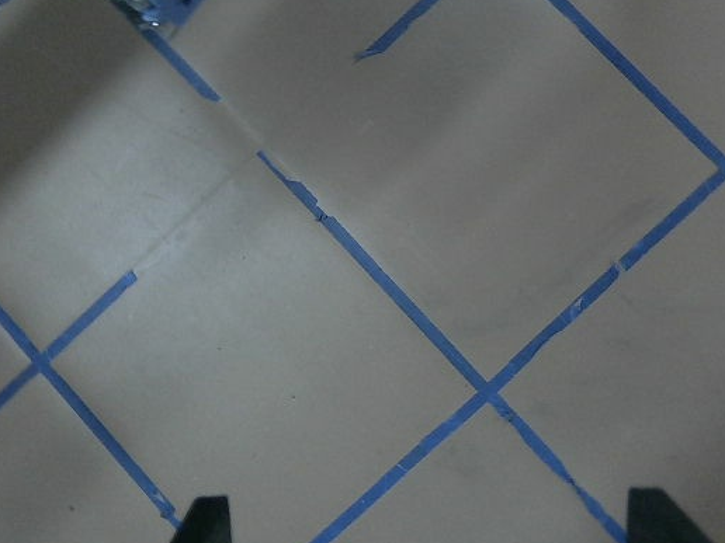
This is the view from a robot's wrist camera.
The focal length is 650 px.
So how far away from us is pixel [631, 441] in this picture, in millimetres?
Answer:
467 mm
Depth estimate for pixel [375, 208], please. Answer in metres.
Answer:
0.492 m
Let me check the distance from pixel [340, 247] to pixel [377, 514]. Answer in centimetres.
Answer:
20.0 cm
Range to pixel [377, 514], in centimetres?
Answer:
48.2 cm
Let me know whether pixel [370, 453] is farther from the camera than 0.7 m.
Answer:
no
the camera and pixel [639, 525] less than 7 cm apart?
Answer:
no
